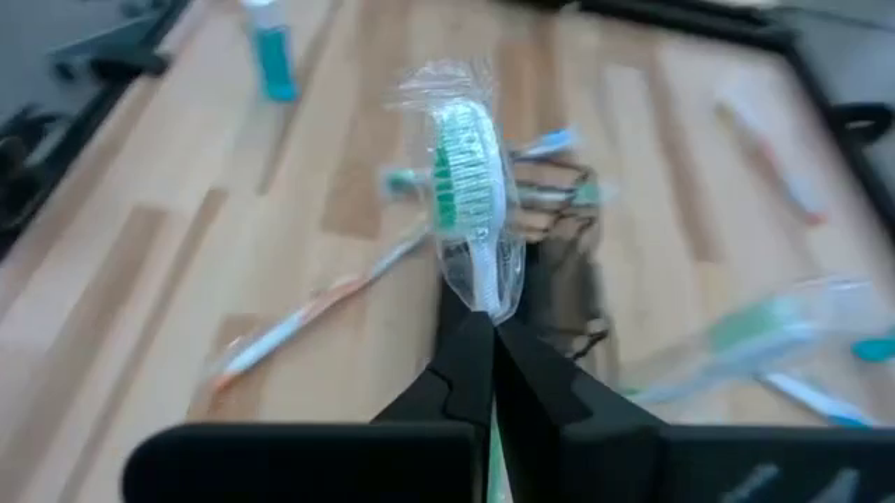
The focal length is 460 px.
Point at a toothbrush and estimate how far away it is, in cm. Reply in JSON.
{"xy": [467, 173], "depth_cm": 12.7}
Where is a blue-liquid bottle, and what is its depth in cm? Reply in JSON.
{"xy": [277, 70], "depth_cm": 38.1}
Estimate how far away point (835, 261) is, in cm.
41.9
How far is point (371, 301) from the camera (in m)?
0.317
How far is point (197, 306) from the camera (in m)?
0.294
